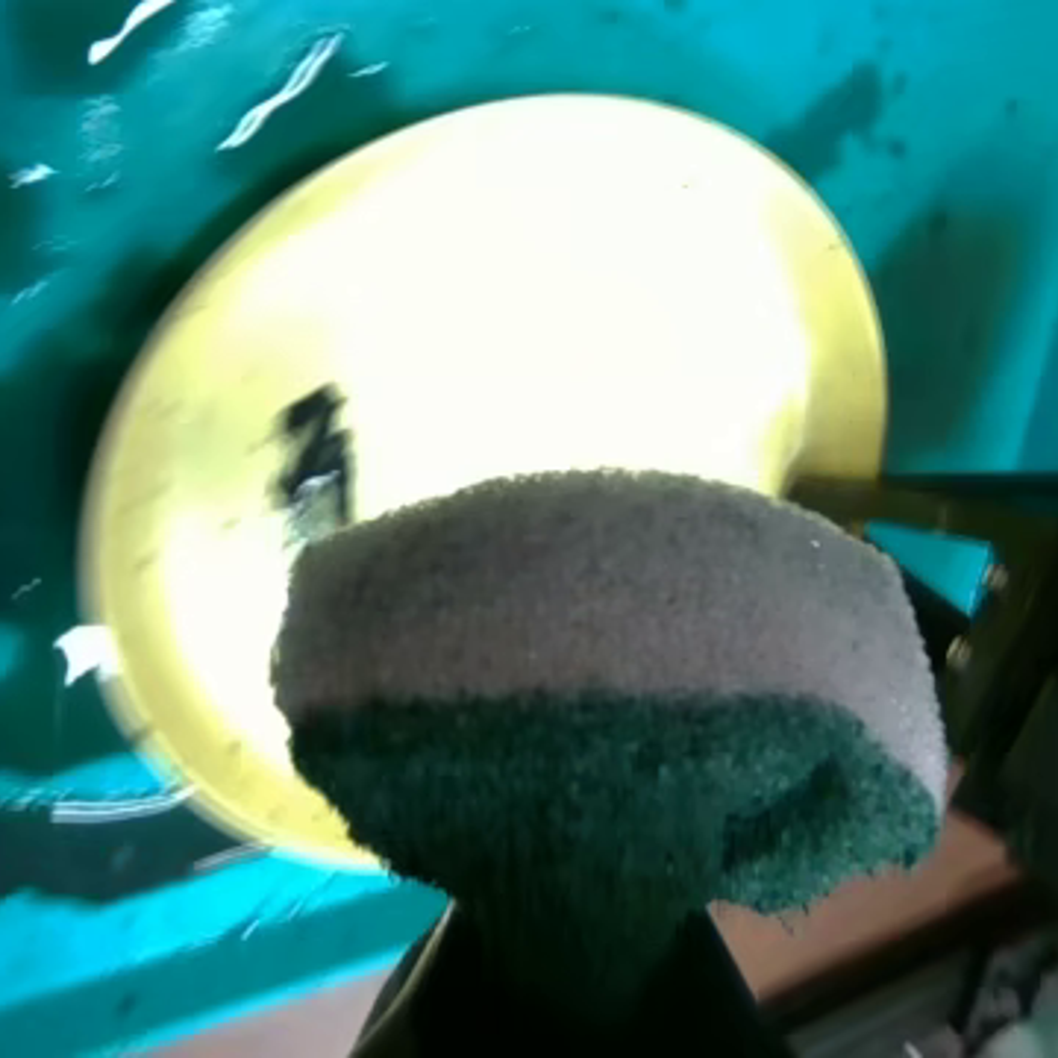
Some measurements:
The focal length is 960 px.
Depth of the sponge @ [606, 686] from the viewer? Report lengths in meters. From the lens, the sponge @ [606, 686] is about 0.06 m away.
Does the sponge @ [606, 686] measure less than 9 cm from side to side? Yep.
